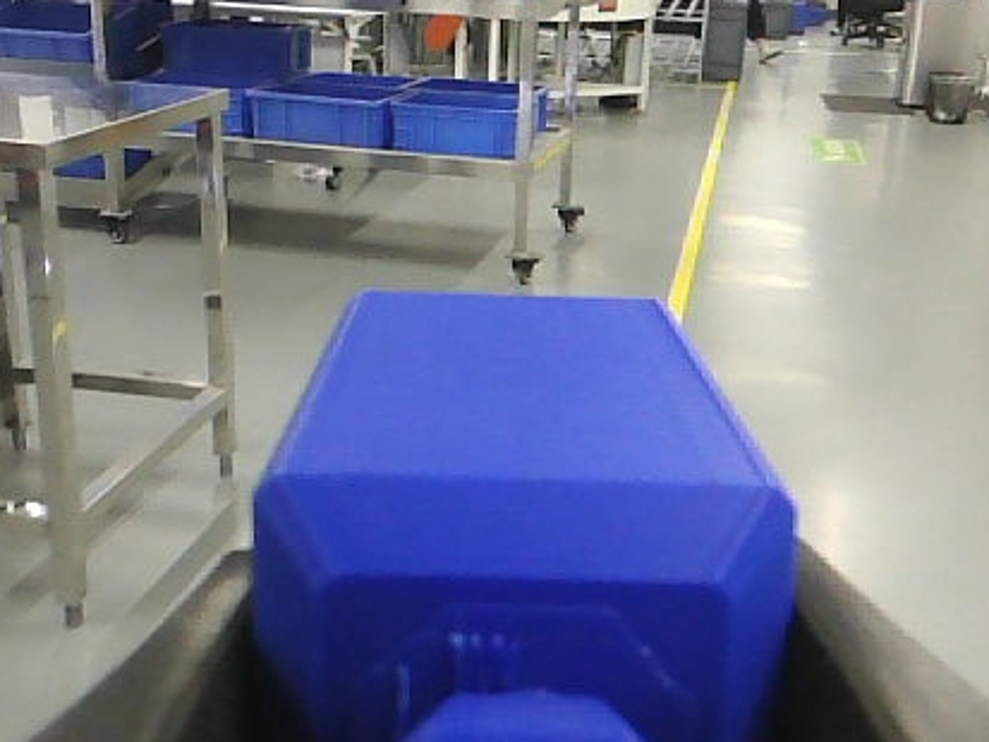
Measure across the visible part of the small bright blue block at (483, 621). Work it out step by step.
Real size ≈ 4.4 cm
Edges: (252, 615), (788, 630)
Size in the image = √((788 − 252)² + (630 − 615)²) = 536 px
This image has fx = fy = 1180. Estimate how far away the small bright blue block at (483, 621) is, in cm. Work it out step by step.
Depth = focal length × real size ÷ size in the image = 1180 × 4.4 ÷ 536 = 9.7 cm
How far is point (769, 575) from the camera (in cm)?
9.7
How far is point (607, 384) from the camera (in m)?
0.120
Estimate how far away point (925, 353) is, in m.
3.265
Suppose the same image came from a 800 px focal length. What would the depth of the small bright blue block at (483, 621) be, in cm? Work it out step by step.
Depth = focal length × real size ÷ size in the image = 800 × 4.4 ÷ 536 = 6.6 cm
